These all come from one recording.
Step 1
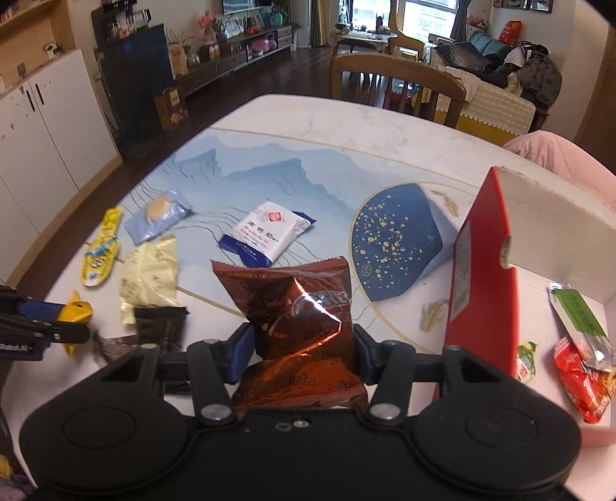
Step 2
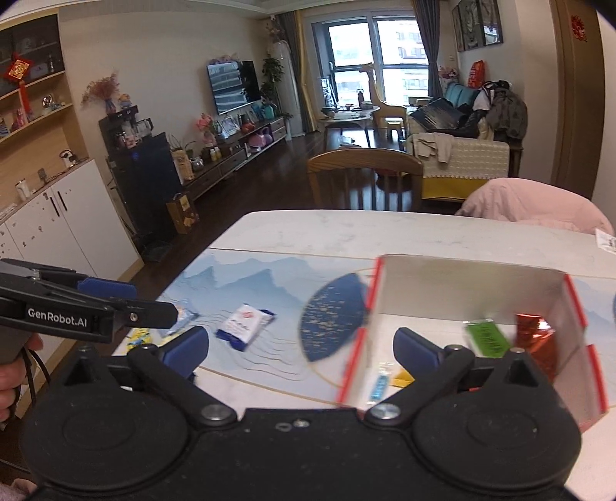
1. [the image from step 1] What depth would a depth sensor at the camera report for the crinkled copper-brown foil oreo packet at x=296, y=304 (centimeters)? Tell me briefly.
11.2cm or so.
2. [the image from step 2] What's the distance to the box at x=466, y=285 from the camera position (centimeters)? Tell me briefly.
Approximately 33.8cm.
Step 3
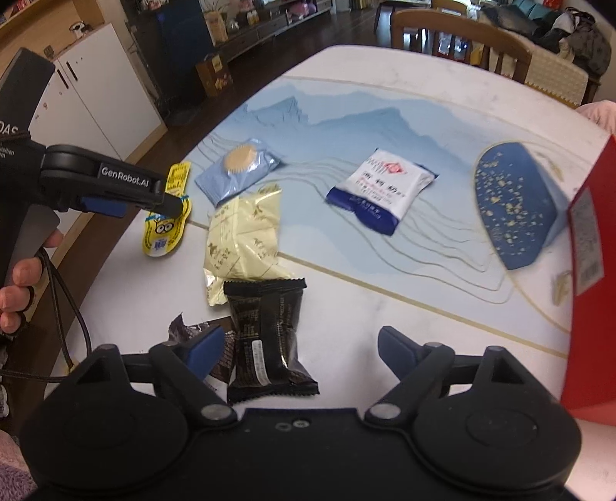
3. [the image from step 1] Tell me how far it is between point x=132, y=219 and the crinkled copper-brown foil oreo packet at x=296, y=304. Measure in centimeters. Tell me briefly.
Looks like 30.3cm.
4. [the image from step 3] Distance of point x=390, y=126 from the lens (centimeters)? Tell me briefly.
About 28.5cm.
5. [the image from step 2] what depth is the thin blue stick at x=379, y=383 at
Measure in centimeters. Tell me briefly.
Around 32.5cm.
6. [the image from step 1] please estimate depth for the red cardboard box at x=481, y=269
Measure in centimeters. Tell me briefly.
About 19.4cm.
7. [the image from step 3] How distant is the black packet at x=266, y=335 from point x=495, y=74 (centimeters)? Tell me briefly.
Close to 55.7cm.
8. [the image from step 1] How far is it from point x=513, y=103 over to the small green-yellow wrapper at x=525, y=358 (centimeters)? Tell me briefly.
I'd say 183.6cm.
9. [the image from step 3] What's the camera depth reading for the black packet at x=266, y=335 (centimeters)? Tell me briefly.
Around 16.1cm.
